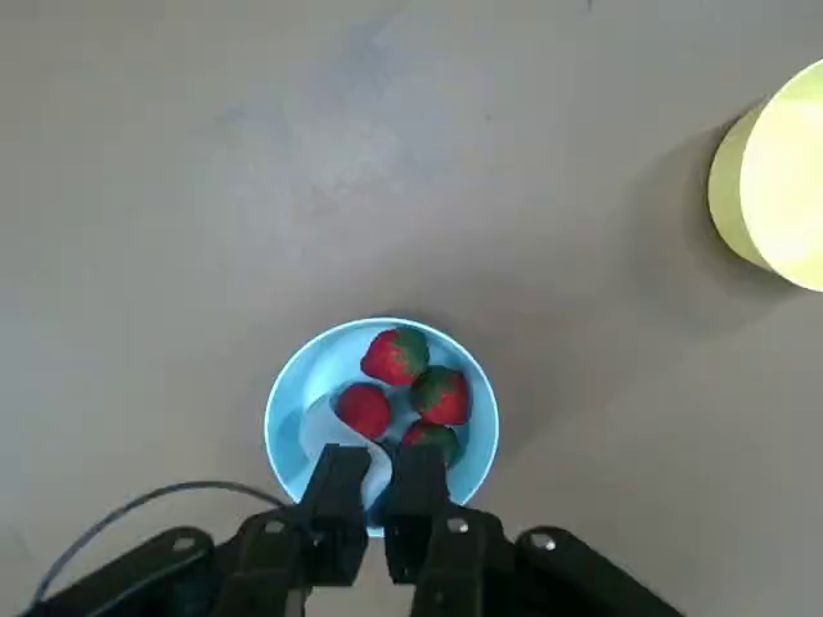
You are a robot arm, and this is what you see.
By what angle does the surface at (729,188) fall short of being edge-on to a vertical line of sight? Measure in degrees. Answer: 15 deg
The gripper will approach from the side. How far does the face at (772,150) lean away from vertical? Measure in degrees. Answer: 88 deg
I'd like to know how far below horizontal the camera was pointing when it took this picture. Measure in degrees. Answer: 81 deg
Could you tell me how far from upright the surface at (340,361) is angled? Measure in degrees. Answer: 75 deg
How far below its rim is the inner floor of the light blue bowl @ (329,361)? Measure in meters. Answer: 0.041 metres
